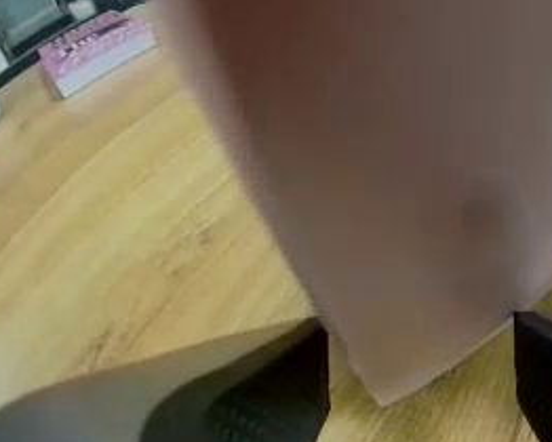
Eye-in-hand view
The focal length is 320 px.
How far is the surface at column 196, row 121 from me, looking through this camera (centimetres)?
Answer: 31.5 cm
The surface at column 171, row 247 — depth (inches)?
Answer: 9.1 in
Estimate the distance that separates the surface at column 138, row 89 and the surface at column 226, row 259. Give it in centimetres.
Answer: 28.7 cm
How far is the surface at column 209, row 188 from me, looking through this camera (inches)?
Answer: 10.0 in
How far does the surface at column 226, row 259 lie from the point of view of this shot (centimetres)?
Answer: 21.5 cm
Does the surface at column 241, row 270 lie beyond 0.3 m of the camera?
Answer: Nope
